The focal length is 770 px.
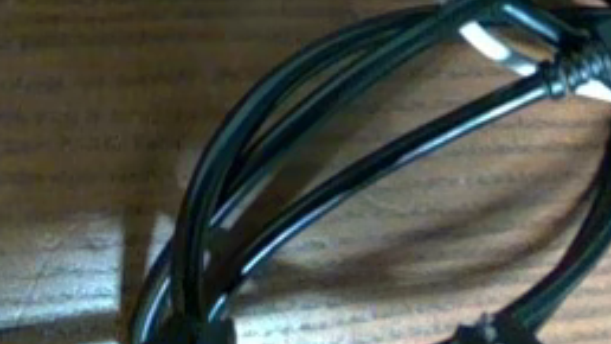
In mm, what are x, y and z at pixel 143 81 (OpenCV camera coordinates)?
(-24, -13, 114)

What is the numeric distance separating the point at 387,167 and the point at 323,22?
0.025 meters

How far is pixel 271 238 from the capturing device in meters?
0.121

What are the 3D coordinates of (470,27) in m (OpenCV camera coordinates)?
(0.027, -0.023, 0.122)

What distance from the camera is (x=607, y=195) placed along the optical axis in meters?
0.139

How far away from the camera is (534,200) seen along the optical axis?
0.139 metres

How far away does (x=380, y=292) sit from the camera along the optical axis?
134mm

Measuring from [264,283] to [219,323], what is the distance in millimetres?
27

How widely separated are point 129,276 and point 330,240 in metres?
0.032

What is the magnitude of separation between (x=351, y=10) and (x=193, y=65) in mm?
26

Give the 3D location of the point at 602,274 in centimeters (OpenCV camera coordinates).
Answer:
(5.7, 1.9, 14.8)

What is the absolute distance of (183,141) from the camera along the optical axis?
11.8cm

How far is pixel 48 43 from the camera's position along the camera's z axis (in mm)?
109

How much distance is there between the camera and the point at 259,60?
11.8 centimetres

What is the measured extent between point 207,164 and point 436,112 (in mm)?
40

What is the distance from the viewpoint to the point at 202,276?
11.6cm

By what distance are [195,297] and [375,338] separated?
3.7 cm

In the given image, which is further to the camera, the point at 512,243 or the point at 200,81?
the point at 512,243

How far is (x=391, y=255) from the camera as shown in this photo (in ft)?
0.436

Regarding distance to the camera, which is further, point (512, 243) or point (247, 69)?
point (512, 243)
